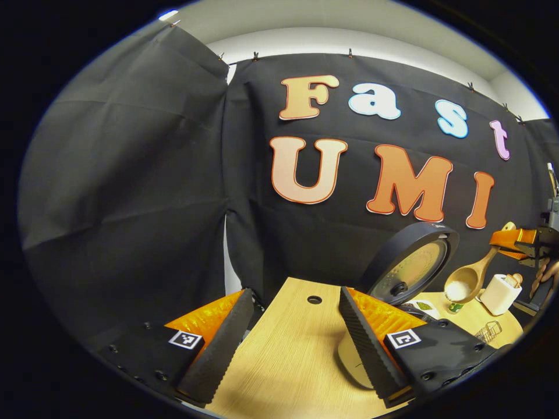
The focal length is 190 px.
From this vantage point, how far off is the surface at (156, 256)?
That's 53.9 cm.
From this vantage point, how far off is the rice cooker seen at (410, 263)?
That's 28.2 cm.
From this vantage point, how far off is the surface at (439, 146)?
That's 50.5 cm.
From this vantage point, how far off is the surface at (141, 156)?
That's 45.9 cm.
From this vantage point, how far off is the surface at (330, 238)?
That's 77.0 cm.
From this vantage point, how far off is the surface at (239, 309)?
That's 11.0 cm.
